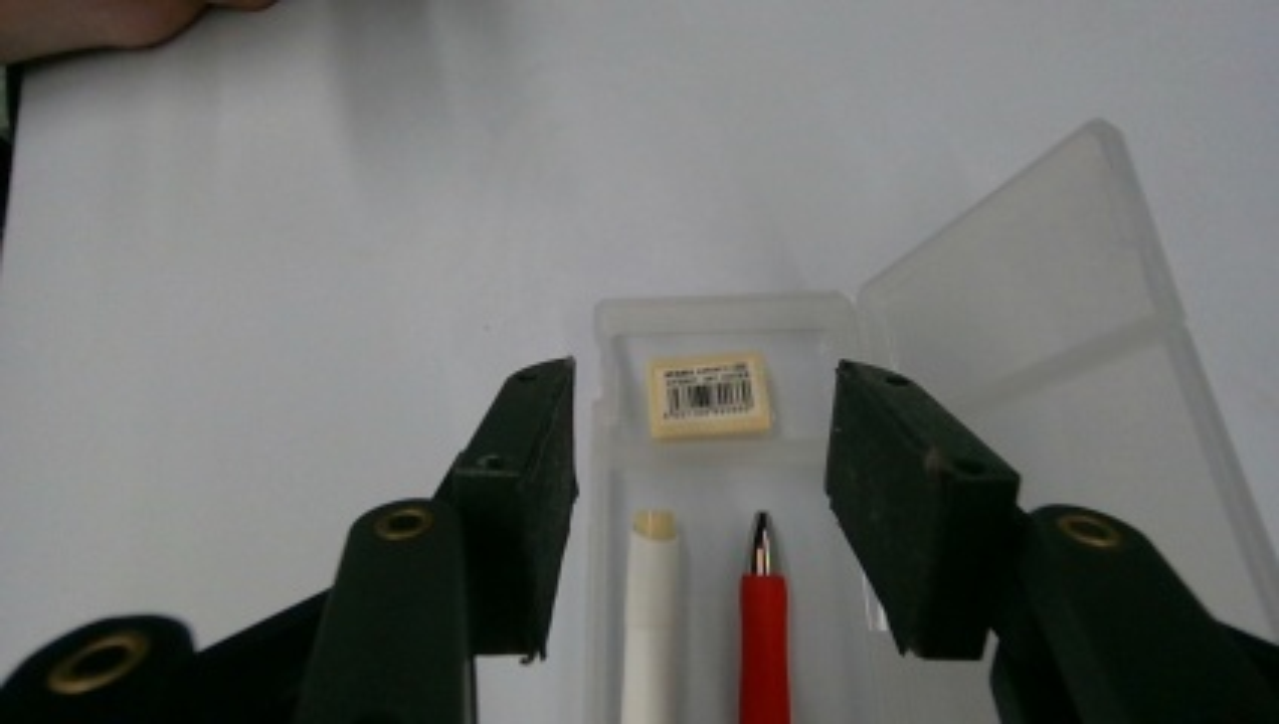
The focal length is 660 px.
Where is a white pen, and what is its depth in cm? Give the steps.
Pixel: (653, 625)
Opposite edges: (624, 616), (679, 618)
Apparent size = √((679 - 624)² + (618 - 616)²) = 55 px
Actual size ≈ 1.4 cm
Distance from the camera = focal length · actual size / apparent size = 660 · 1.4 / 55 = 16.8 cm
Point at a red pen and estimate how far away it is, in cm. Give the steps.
Pixel: (761, 635)
Opposite edges: (740, 618), (788, 618)
Apparent size = 788 - 740 = 48 px
Actual size ≈ 1.1 cm
Distance from the camera = focal length · actual size / apparent size = 660 · 1.1 / 48 = 15.1 cm
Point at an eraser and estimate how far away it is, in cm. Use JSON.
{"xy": [710, 396], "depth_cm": 17.6}
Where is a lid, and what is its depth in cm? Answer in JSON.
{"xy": [1057, 318], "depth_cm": 17.6}
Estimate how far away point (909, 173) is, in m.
0.217
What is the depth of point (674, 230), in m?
0.214
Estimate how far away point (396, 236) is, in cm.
22.1
